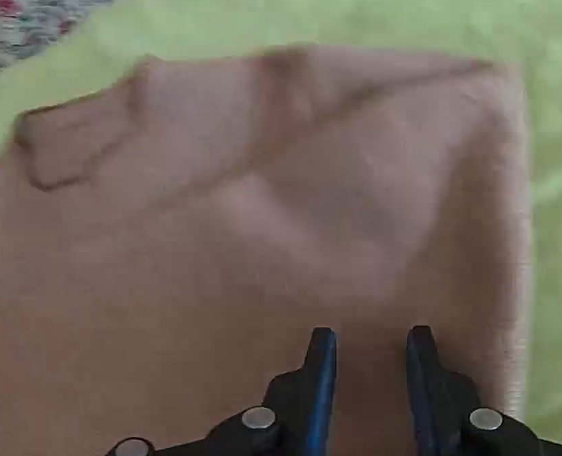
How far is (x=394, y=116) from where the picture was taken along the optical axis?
14.0 cm

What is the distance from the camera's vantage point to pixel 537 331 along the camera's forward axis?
3.74 inches

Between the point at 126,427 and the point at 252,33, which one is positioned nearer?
the point at 126,427

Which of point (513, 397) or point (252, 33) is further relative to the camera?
point (252, 33)

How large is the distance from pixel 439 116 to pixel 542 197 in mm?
45

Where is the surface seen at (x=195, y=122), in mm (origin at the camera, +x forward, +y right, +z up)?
(198, -43, 50)

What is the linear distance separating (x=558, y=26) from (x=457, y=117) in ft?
0.25

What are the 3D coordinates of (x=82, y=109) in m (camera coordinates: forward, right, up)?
(0.260, -0.141, 0.080)

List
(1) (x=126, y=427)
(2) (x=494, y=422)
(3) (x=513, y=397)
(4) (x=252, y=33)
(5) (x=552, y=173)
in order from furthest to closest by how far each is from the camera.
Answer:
1. (4) (x=252, y=33)
2. (1) (x=126, y=427)
3. (5) (x=552, y=173)
4. (3) (x=513, y=397)
5. (2) (x=494, y=422)

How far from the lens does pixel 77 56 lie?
306 mm

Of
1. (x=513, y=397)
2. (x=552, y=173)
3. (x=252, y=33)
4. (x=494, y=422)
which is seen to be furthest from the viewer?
(x=252, y=33)

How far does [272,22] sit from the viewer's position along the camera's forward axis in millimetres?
217

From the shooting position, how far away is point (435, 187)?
4.99 inches

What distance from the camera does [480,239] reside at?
0.11 metres

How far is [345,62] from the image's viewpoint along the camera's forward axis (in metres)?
0.16

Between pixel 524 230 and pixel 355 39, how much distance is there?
128 millimetres

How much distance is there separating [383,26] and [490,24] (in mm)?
51

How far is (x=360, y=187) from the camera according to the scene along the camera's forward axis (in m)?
0.14

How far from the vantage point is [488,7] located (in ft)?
0.51

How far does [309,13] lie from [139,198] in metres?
0.13

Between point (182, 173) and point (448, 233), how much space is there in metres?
0.12

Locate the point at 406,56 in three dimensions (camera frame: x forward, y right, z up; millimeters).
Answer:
(151, 47, 69)

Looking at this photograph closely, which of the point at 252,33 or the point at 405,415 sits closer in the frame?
the point at 405,415
